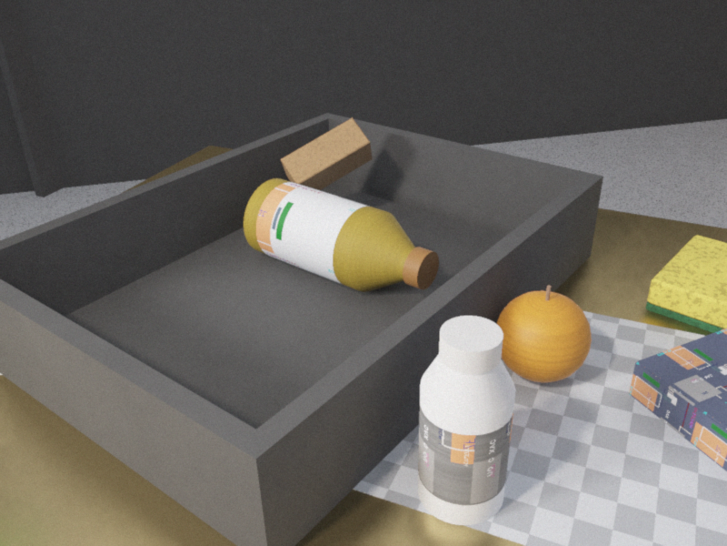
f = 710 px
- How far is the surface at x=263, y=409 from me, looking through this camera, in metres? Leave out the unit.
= 0.451
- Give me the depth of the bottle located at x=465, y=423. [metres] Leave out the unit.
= 0.338
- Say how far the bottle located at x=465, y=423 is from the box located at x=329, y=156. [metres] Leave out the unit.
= 0.343
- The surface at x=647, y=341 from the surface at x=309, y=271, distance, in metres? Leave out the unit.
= 0.272
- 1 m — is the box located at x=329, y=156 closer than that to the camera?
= yep
